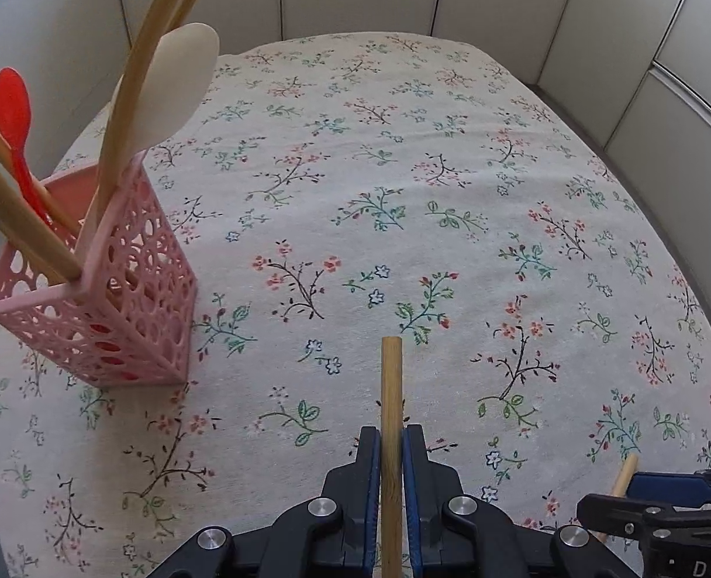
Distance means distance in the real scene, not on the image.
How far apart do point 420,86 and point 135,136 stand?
35.4 centimetres

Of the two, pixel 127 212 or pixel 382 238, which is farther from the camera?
pixel 382 238

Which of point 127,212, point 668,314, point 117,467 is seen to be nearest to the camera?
point 127,212

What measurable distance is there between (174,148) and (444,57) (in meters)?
0.374

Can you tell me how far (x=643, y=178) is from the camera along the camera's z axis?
66.6 centimetres

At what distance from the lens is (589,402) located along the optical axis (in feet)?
0.572

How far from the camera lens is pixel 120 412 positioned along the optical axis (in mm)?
165

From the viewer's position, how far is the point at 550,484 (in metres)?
0.149

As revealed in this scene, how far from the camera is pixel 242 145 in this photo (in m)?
0.300

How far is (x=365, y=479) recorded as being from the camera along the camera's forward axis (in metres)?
0.081

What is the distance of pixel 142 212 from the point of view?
0.138 metres

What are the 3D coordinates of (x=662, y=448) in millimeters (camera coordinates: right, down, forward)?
(201, 97, 155)

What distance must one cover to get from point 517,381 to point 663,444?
12.4cm

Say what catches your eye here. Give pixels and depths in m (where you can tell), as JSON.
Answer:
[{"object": "red spoon", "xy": [11, 109]}, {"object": "floral cloth", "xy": [450, 179], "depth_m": 0.267}, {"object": "chopstick", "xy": [392, 384], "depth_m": 0.123}, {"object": "cream spatula", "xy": [181, 86], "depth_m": 0.106}]

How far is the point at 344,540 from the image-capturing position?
0.204 ft

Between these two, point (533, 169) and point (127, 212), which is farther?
point (533, 169)

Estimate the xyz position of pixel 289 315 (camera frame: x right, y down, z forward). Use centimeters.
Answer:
(-3.7, 1.4, 20.1)

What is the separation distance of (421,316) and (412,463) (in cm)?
12.2
